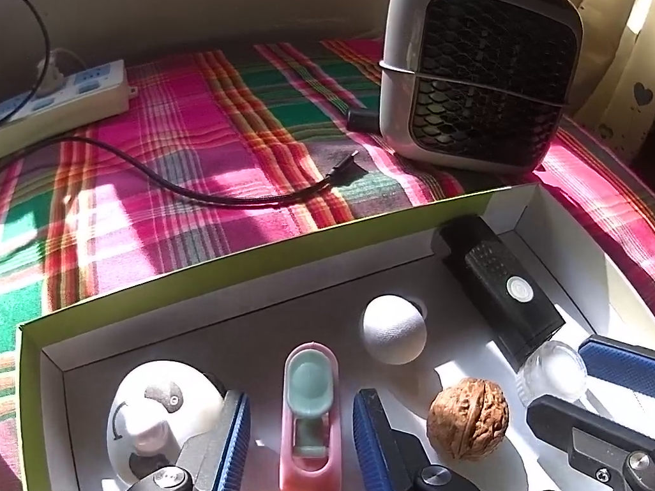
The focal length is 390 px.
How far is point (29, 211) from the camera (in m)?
0.20
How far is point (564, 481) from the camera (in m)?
0.12
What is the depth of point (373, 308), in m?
0.14
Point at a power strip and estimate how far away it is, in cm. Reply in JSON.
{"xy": [99, 92], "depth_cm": 24.6}
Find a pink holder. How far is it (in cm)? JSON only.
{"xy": [312, 481], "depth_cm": 10.4}
